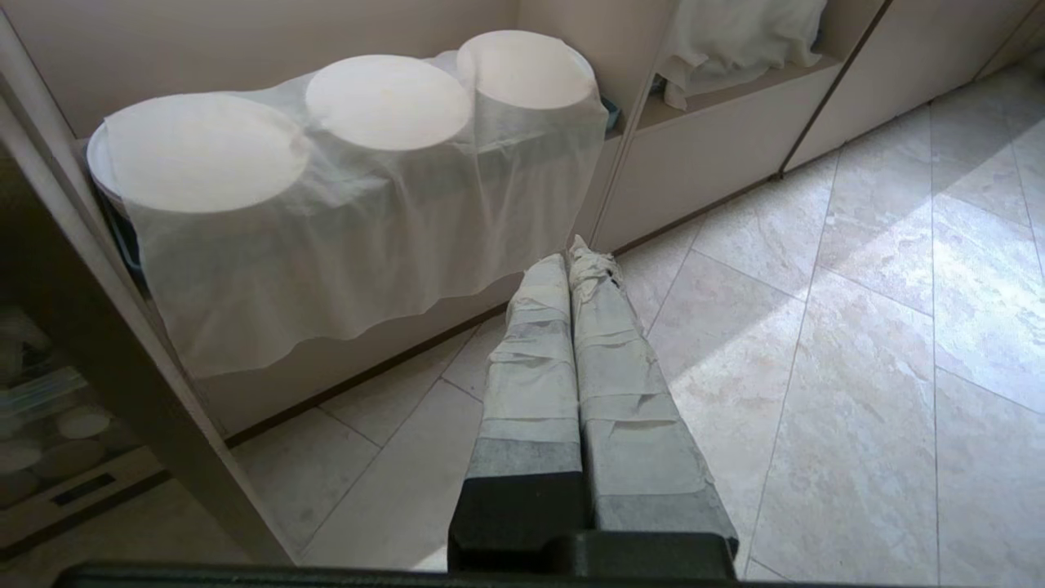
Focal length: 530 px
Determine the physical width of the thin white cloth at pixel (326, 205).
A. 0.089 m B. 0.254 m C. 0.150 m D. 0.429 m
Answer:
D.
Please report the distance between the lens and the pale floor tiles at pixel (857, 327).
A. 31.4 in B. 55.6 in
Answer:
B.
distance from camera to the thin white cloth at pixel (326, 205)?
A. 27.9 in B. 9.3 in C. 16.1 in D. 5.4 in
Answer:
A.
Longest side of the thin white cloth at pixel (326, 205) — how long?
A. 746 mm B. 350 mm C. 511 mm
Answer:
A.
